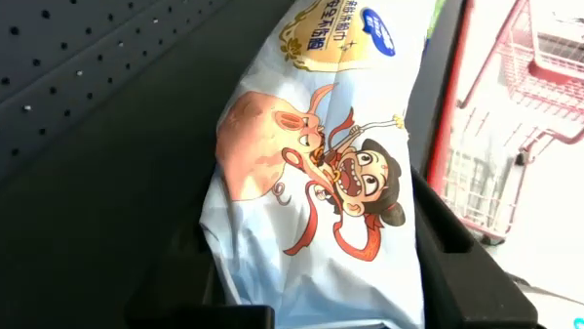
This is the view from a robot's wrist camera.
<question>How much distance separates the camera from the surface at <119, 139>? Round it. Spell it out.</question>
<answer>twenty-eight centimetres</answer>
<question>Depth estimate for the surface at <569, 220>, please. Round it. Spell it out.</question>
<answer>one hundred fifty-one centimetres</answer>
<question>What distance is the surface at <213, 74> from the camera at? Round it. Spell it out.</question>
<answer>thirty-five centimetres</answer>
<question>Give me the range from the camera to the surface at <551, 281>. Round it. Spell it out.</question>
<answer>one hundred thirty-two centimetres</answer>
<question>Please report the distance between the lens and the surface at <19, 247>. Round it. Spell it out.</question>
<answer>twenty-two centimetres</answer>
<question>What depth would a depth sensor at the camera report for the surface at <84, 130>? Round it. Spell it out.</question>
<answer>twenty-eight centimetres</answer>
